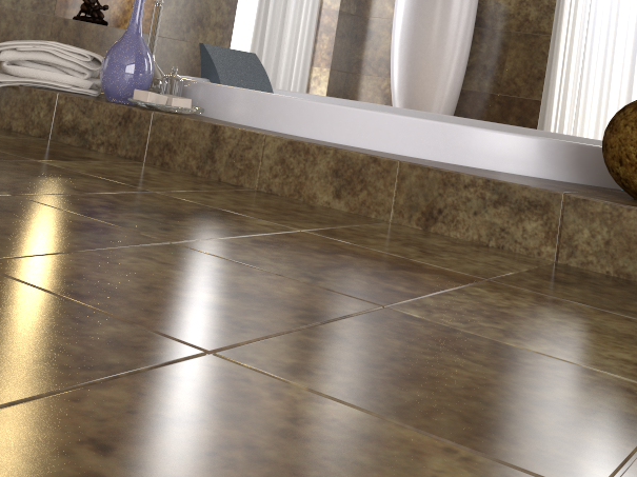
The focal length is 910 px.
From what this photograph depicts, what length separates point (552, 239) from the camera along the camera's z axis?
5.61 feet

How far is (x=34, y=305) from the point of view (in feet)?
2.95

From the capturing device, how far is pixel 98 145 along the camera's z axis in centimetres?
228

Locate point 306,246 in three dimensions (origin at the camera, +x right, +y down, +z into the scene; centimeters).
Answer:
(-2, 1, 145)

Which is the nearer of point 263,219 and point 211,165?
point 263,219

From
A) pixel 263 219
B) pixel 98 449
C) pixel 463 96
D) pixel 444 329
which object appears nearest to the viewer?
pixel 98 449

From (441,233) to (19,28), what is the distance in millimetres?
2235

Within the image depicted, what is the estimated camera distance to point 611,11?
4.66 meters

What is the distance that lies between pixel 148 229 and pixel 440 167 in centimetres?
67

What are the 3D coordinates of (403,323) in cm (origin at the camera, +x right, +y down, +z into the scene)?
(9, 9, 107)

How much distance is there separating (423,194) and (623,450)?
107 cm

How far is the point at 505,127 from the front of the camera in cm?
364

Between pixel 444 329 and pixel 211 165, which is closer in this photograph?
pixel 444 329

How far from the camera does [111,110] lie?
2.26m

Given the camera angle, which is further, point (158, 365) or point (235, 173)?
point (235, 173)

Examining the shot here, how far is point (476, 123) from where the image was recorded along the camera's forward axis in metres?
3.68

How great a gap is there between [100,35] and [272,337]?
3095 mm

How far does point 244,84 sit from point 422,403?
2.56 m

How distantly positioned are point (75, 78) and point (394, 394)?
1845mm

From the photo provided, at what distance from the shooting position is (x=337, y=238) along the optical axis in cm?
157

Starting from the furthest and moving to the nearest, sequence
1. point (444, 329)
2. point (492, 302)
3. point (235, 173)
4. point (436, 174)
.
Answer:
1. point (235, 173)
2. point (436, 174)
3. point (492, 302)
4. point (444, 329)

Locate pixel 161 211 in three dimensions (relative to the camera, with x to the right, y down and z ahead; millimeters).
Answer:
(-260, -45, 1554)

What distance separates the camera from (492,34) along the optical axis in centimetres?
505
